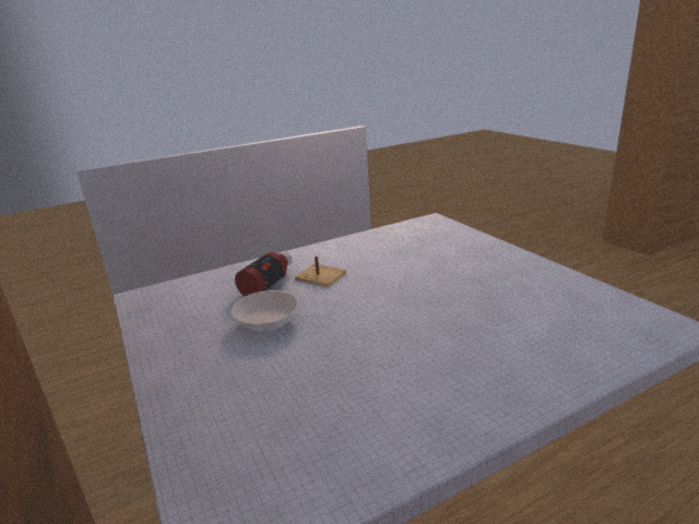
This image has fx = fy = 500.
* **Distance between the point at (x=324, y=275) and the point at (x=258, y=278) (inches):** 5
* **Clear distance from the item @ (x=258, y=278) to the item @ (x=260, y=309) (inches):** 1
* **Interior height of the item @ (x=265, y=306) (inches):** 1
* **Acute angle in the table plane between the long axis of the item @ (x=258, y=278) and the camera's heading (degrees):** 29
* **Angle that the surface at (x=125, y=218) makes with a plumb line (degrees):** 0
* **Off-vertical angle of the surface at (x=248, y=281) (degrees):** 1
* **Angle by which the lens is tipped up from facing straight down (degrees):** 66
